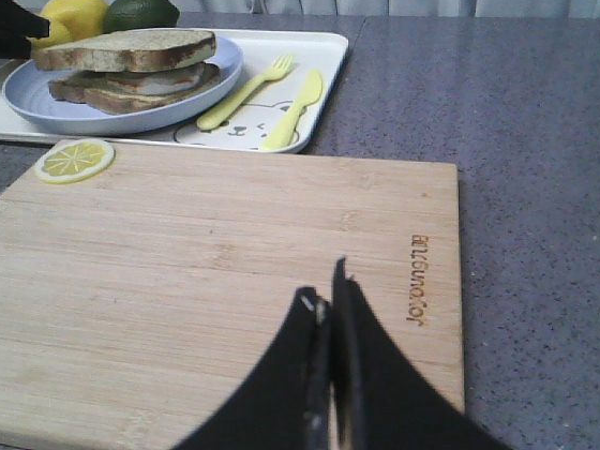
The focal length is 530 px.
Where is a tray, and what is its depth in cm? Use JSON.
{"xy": [320, 50], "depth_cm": 60.7}
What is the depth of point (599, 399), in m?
0.255
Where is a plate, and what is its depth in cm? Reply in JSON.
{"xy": [26, 86], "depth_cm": 51.6}
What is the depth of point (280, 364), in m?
0.082
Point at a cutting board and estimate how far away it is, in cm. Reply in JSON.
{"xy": [137, 283], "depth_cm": 31.0}
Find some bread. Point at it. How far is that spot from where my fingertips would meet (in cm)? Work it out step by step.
Where the fingertips would meet: pixel (332, 325), depth: about 11.7 cm
Bread: pixel (145, 48), depth: about 45.3 cm
Ahead = object depth - fingertip depth = 45.3 - 11.7 = 33.6 cm
Right of the fingertips: about -15.2 cm
Down from the fingertips: about -14.5 cm
Total distance = sqrt(ahead^2 + right^2 + down^2) = sqrt(33.6^2 + (-15.2)^2 + (-14.5)^2) = 39.6 cm
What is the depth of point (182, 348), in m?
0.271
